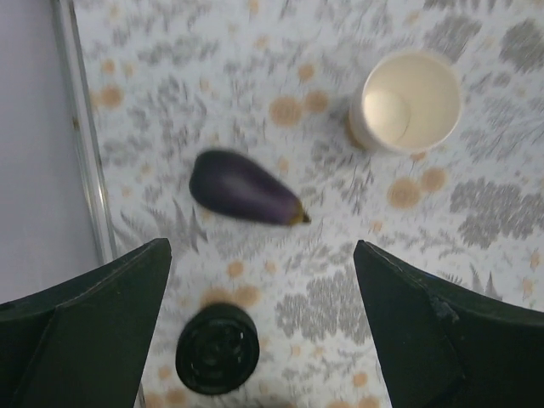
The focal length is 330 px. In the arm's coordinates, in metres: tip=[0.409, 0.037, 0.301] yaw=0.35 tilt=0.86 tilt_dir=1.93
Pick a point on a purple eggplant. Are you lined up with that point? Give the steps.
Purple eggplant: at (229, 184)
Where the gripper would land if lowered vertically: (267, 219)
Offset right in the image ~ -0.039 m
Offset up in the image ~ 0.038 m
Image right, in the arm's axes = (cos(yaw), sin(yaw)) = (cos(0.35), sin(0.35)) = (0.939, 0.343)
Image up, in the arm's axes = (-sin(yaw), cos(yaw)) = (-0.343, 0.939)
Move = offset right * image right + offset up * image up = -0.039 * (0.939, 0.343) + 0.038 * (-0.343, 0.939) = (-0.050, 0.022) m
Goal = tip + move = (0.409, 0.037) + (-0.050, 0.022) = (0.359, 0.059) m
Distance to move = sqrt((-0.050)**2 + 0.022**2) = 0.055 m
Lined up (within 0.02 m)? 0.055 >= 0.02, so no
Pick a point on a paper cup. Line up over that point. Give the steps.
Paper cup: at (406, 106)
Where the gripper would land if lowered vertically: (267, 219)
Offset right in the image ~ 0.152 m
Offset up in the image ~ 0.124 m
Image right, in the arm's axes = (cos(yaw), sin(yaw)) = (cos(0.35), sin(0.35)) = (0.939, 0.343)
Image up, in the arm's axes = (-sin(yaw), cos(yaw)) = (-0.343, 0.939)
Move = offset right * image right + offset up * image up = 0.152 * (0.939, 0.343) + 0.124 * (-0.343, 0.939) = (0.100, 0.169) m
Goal = tip + move = (0.409, 0.037) + (0.100, 0.169) = (0.509, 0.206) m
Distance to move = sqrt(0.100**2 + 0.169**2) = 0.196 m
Already lined up (within 0.02 m)? 0.196 >= 0.02, so no
